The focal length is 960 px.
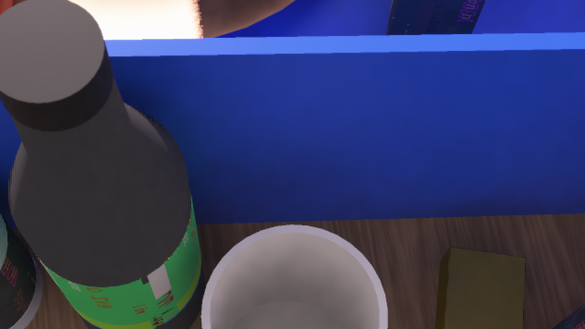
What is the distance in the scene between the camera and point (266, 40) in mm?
311

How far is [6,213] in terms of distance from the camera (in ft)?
1.442

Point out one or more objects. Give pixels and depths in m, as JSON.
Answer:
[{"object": "bottle", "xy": [95, 179], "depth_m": 0.281}]

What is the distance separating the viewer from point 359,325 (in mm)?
397

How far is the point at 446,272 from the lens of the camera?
0.438 metres

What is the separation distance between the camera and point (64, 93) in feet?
0.767

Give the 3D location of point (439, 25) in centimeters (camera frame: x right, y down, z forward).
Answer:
(6.8, -6.5, 44.3)

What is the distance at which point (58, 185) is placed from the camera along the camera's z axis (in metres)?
0.283

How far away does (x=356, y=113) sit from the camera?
354mm

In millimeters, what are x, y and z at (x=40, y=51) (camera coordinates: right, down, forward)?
(-63, -28, 238)

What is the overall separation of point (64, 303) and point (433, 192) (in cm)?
17.9

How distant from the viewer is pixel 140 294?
352mm
